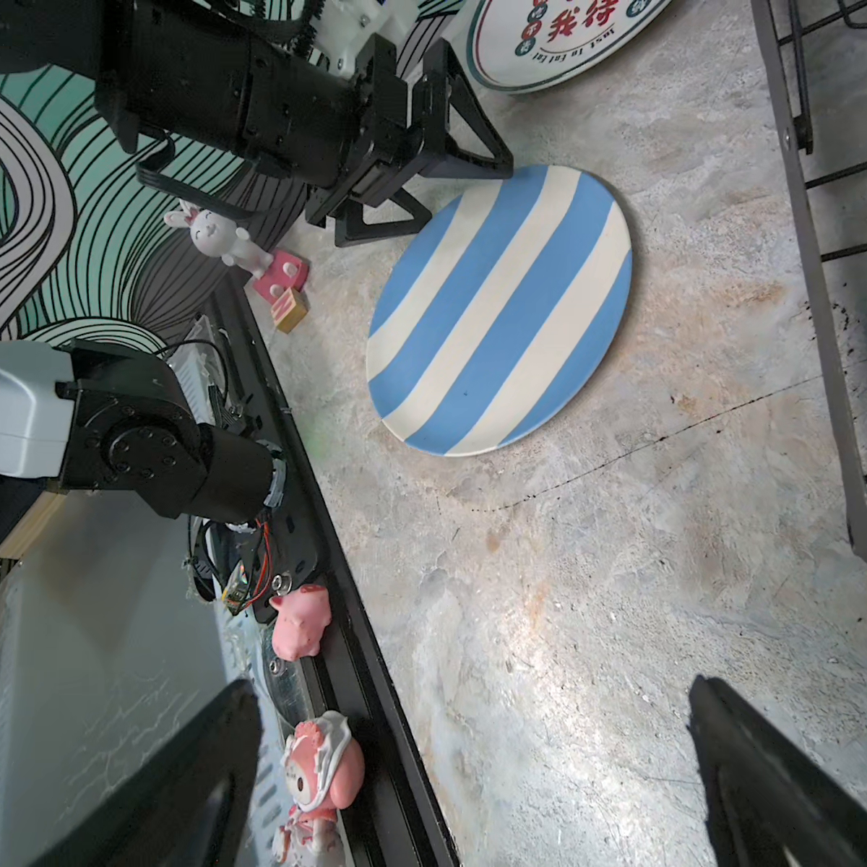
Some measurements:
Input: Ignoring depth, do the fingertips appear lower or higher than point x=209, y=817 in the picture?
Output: Higher.
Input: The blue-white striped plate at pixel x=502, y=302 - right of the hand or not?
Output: Yes.
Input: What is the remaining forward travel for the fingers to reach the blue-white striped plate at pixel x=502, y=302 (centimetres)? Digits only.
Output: 26.5
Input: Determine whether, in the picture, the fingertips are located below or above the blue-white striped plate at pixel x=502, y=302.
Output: Below.
